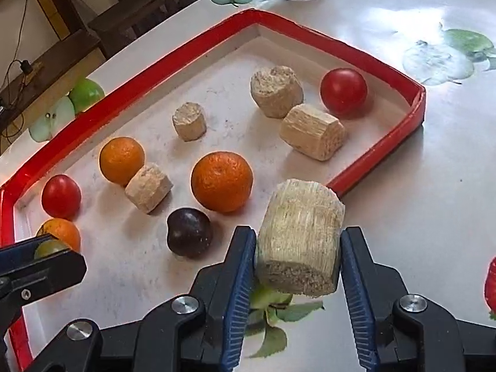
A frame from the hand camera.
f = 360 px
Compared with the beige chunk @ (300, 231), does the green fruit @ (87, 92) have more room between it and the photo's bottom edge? Yes
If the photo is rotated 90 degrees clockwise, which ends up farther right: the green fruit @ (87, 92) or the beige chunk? The green fruit
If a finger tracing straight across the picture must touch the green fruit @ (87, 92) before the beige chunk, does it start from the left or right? Left
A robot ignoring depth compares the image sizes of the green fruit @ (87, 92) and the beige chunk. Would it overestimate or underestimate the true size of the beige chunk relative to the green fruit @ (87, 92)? Overestimate
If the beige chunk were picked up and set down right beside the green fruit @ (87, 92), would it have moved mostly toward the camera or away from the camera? Away from the camera
